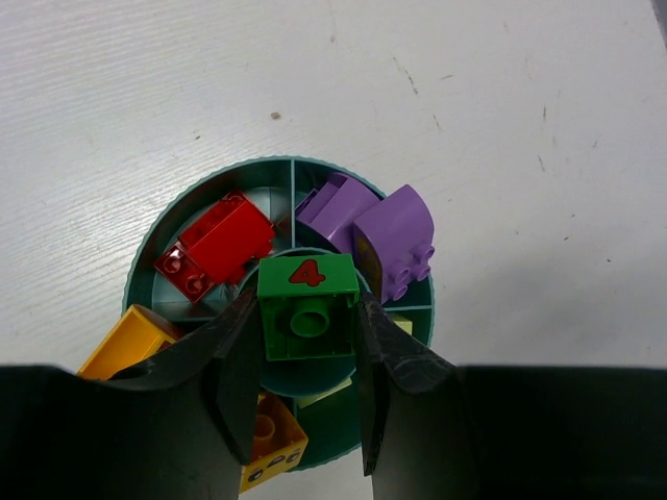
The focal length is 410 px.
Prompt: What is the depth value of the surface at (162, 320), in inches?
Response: Roughly 6.4 inches.

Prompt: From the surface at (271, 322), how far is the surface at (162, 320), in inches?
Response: About 2.2 inches.

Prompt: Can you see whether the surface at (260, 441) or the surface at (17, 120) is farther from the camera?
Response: The surface at (17, 120) is further away.

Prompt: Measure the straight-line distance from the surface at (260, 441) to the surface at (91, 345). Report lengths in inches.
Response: Around 5.7 inches.

